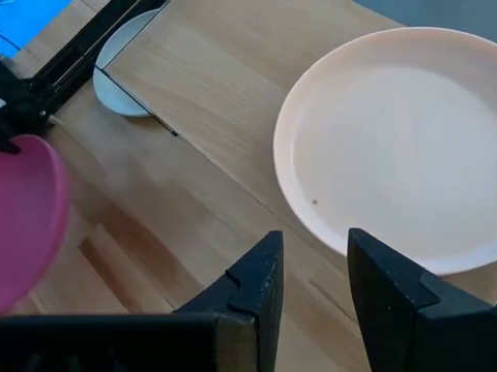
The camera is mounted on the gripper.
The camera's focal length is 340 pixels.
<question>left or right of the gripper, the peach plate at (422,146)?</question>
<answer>right</answer>
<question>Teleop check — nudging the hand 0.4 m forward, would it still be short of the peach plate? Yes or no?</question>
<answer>no</answer>
